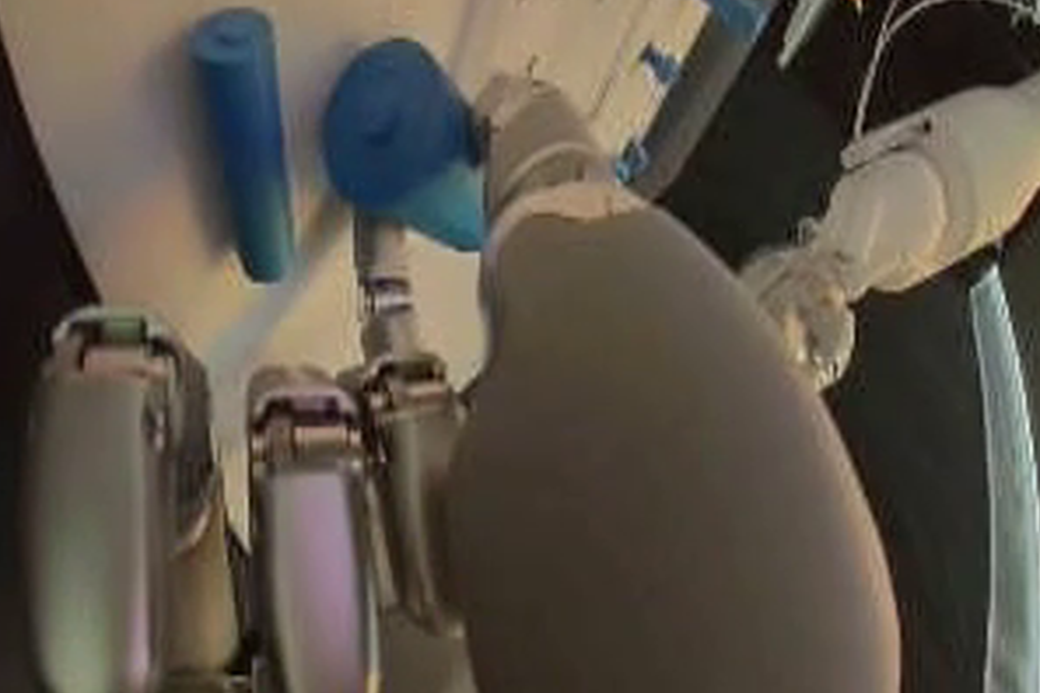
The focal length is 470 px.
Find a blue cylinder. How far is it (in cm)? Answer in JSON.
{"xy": [239, 145], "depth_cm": 7.9}
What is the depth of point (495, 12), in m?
0.127
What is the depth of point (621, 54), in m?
0.210
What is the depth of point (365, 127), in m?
0.111
